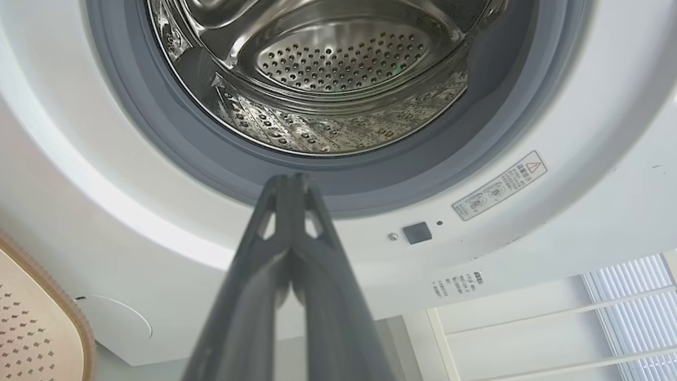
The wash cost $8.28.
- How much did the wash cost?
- The wash cost $8.28.
- How far is pixel 390,219 from where the picture was taken (cm)?
- 39.2 centimeters.
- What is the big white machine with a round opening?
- It is a front-loading washing machine.
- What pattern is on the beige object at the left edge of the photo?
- Rows of small holes
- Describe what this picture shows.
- A grey gripper points towards the open, empty metal drum of a white front-loading washing machine.
